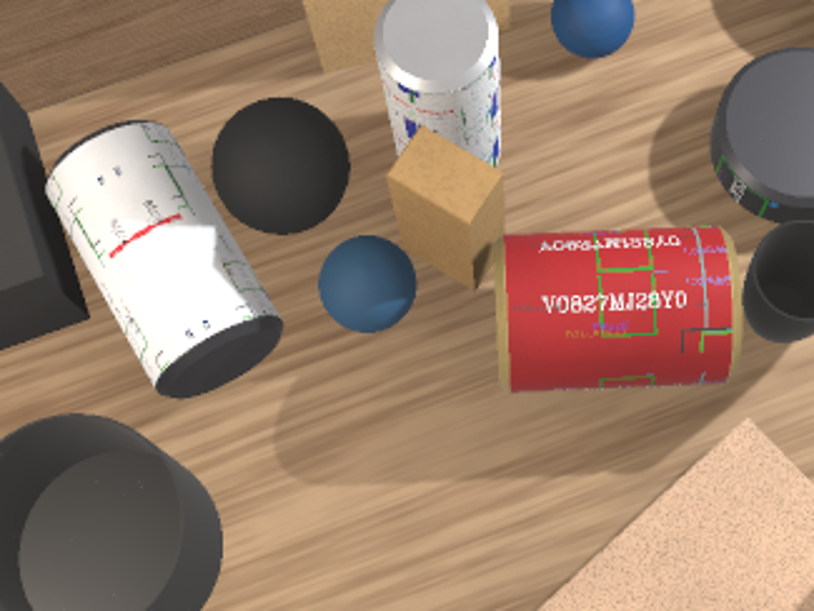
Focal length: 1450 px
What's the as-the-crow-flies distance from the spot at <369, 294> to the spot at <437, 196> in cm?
7.4

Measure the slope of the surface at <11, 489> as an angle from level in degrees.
90

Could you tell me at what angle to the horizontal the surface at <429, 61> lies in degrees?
0

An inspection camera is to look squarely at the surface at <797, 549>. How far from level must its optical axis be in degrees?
90

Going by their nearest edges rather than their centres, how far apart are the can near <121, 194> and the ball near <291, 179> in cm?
0.4

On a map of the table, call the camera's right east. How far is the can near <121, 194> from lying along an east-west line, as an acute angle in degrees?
60

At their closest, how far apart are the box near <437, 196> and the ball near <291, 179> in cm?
3.3

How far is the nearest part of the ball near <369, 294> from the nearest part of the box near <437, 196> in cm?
0.6

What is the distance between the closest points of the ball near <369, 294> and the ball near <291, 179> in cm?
1.5

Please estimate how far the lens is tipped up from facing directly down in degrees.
16

